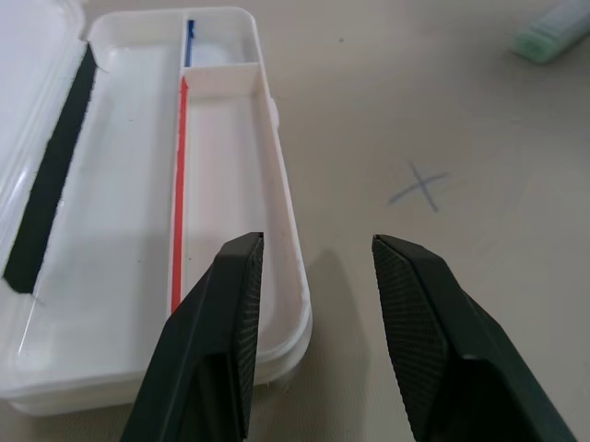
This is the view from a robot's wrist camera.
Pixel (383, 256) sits 9.6cm from the camera.
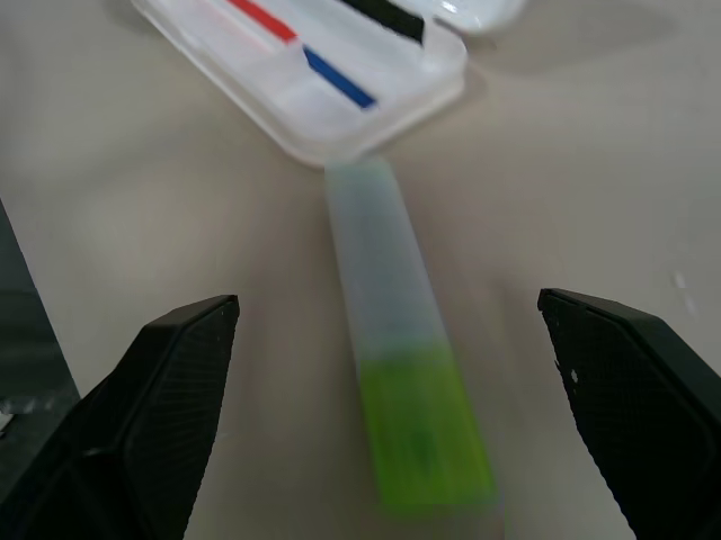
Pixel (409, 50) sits 19.8cm from the camera.
